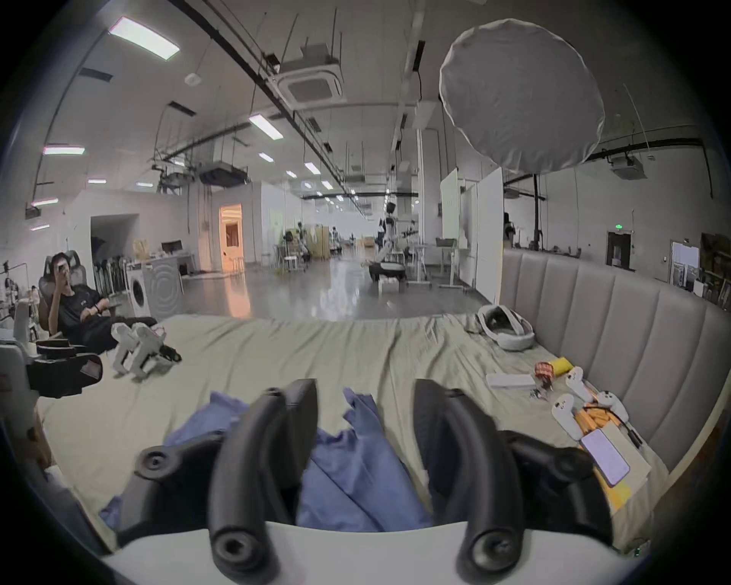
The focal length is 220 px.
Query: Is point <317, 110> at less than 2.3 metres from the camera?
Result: Nope.
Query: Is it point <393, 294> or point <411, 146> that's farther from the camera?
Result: point <411, 146>
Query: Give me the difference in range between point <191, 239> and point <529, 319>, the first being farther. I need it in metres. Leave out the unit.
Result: 4.79
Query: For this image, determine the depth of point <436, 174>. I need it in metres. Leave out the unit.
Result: 5.15
